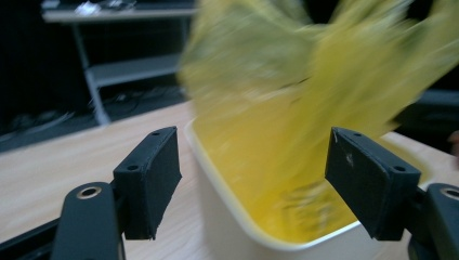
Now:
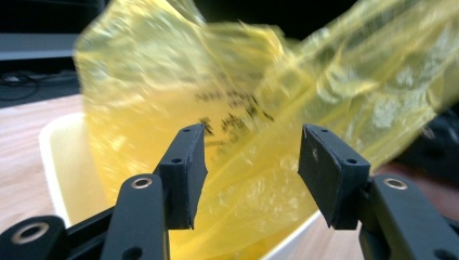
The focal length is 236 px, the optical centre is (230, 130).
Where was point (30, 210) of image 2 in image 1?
hidden
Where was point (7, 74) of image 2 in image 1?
[118, 94]
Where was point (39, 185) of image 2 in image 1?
hidden
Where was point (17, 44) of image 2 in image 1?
[125, 70]
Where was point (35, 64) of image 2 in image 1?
[135, 84]
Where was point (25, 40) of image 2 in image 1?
[130, 66]
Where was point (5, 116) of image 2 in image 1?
[134, 123]
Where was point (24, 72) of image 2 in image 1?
[128, 91]
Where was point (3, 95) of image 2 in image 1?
[116, 111]
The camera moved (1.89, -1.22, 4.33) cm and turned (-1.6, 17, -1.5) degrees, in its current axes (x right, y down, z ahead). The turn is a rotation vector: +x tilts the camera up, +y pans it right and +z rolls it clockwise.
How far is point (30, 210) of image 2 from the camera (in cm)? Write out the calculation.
Match in image 1: hidden, so can't triangulate
Estimated depth ~ 25.3 cm
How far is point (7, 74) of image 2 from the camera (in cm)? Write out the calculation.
Match in image 1: (118, 94)
Lens distortion: small
Corrected for the turn = (118, 94) rotated by (1.6, -17, 1.5) degrees = (15, 74)
Parallax in x = 15 - 7 = 8 px, too small to triangulate
Estimated depth ~ 160.4 cm
